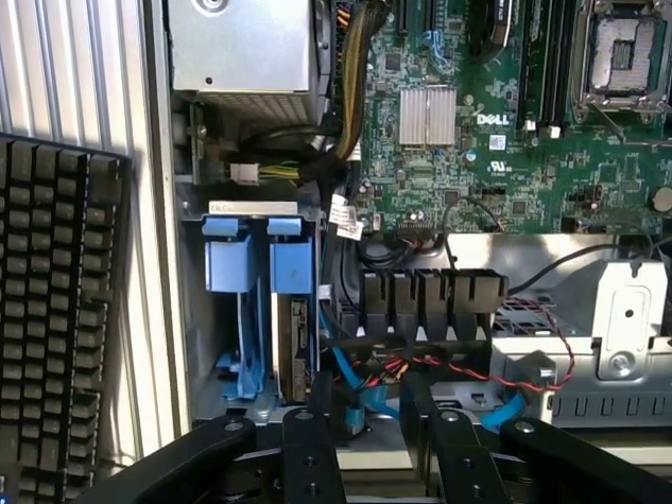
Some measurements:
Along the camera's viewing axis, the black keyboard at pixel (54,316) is 347 mm out.
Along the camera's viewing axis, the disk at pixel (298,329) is 227 mm out.
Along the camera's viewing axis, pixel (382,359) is 276 mm out.
